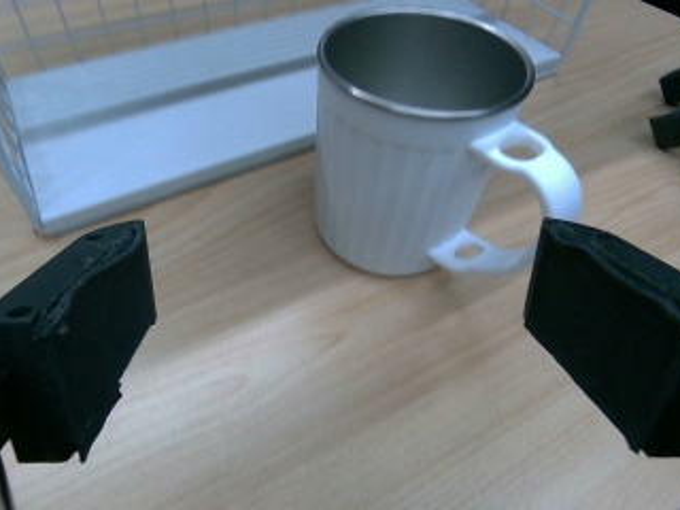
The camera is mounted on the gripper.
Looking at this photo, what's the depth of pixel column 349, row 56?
The camera sees pixel column 349, row 56 at a depth of 20.7 centimeters.
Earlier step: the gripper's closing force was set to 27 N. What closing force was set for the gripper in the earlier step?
27 N
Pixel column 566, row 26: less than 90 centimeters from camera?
yes
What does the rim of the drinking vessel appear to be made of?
Shiny metal
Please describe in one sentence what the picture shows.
A white mug with a metallic rim stands on a wood-grain surface beside a white wire-sided rack, with two black gripper fingers in the foreground.
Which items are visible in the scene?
Mug, wire-sided rack, tabletop, black gripper fingers
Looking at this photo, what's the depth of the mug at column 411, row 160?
The camera sees the mug at column 411, row 160 at a depth of 17.8 centimeters.
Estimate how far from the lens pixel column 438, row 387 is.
The z-distance from the camera to pixel column 438, row 387 is 20.5 centimeters.
